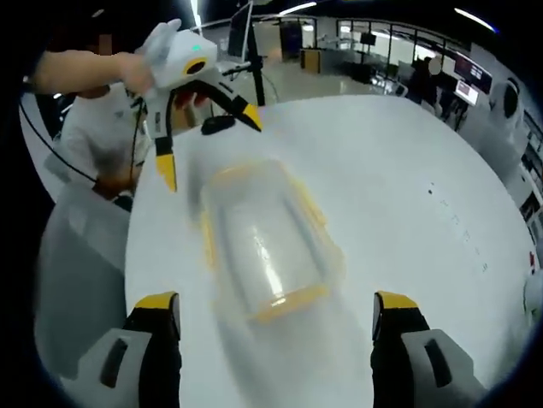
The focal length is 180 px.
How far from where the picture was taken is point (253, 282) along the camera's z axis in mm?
208

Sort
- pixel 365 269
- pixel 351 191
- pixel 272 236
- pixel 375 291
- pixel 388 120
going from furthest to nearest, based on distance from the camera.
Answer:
pixel 388 120 > pixel 351 191 > pixel 272 236 > pixel 365 269 > pixel 375 291

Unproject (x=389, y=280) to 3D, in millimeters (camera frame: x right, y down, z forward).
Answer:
(154, 98, 185)

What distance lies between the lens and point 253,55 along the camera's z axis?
0.539 meters

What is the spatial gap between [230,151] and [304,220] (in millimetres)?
236

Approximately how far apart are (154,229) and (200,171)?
0.152 metres

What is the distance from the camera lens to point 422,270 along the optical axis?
179 mm

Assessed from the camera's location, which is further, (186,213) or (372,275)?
(186,213)

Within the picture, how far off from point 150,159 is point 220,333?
484mm

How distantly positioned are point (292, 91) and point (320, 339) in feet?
10.491

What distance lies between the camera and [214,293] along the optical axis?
0.202 metres

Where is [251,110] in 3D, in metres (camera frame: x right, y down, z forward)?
(-0.031, -0.145, 0.255)

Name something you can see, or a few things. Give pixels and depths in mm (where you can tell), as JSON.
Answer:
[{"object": "clear plastic food container", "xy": [262, 243]}, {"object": "white tabletop", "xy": [400, 195], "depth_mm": 266}]

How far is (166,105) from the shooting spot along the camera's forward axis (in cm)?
17.4

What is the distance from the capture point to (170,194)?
0.324m

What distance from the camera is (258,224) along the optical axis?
0.261 metres

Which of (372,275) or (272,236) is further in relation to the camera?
(272,236)

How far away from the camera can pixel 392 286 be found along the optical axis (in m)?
0.179
